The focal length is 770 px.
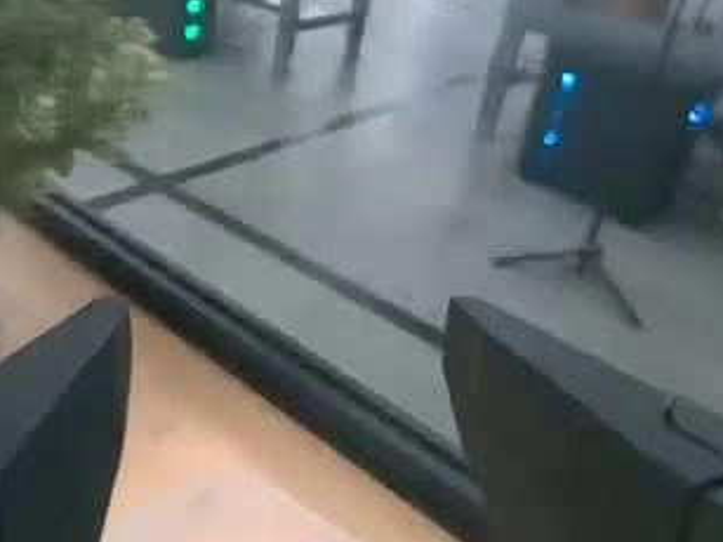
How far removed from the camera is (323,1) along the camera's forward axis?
3324 millimetres

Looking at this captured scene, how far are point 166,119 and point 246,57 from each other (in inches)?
27.87

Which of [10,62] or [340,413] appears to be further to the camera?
[340,413]

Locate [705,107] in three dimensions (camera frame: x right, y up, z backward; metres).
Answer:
(1.095, 0.538, -2.671)

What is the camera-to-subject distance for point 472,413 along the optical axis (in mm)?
108

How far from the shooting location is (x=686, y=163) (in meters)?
2.758

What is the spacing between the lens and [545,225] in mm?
2557

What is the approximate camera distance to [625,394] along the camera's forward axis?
0.262ft

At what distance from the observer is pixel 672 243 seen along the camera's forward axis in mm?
2591

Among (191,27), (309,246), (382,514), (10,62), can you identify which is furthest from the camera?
(191,27)

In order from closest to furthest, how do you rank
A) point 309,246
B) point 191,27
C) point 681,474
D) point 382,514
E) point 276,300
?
point 681,474 < point 382,514 < point 276,300 < point 309,246 < point 191,27

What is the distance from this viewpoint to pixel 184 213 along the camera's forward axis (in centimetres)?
221.3

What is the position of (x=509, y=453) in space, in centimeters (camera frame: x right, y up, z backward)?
(1.7, -2.1, -9.5)

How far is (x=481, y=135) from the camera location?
309.8cm

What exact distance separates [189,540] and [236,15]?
3213 millimetres

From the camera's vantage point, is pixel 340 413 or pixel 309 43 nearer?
pixel 340 413

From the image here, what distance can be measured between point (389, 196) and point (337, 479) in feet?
7.412

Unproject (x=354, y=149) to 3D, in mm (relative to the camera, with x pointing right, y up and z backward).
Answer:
(-34, 446, -2823)

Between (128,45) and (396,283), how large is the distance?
1862 mm

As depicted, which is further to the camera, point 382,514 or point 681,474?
point 382,514

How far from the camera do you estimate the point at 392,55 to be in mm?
3424

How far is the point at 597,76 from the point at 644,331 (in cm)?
97.0

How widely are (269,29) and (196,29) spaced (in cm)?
32.5
